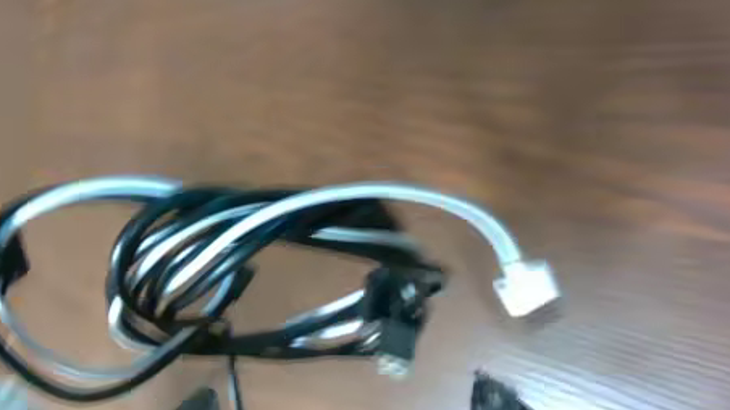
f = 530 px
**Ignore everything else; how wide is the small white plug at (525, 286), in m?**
Around 0.032 metres.

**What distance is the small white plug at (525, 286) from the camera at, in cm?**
Around 29.5 centimetres.

